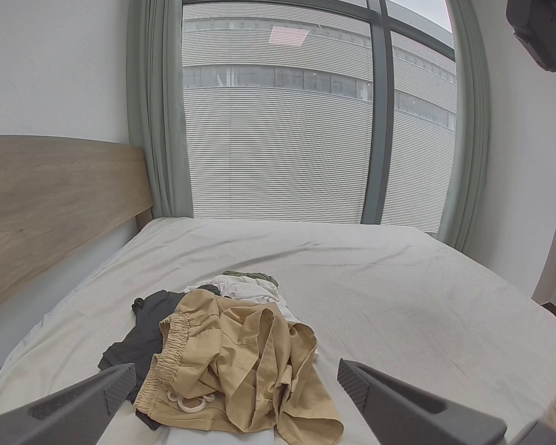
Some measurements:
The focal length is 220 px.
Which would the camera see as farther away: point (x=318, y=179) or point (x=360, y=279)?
point (x=318, y=179)

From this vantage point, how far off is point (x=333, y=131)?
1.557 m

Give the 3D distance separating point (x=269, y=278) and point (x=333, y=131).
1.309 m

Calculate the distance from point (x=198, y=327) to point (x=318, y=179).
1.466 m

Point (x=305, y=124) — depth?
1.500 m

